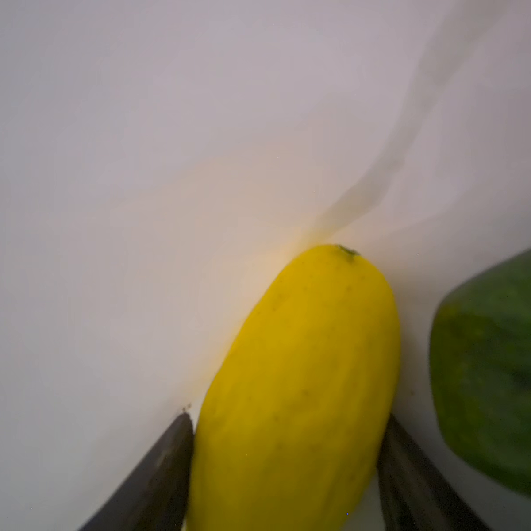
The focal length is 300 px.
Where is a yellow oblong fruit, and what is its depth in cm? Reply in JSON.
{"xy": [296, 408], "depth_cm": 6.9}
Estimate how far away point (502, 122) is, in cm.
8.6
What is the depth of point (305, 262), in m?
0.084
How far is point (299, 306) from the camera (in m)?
0.076
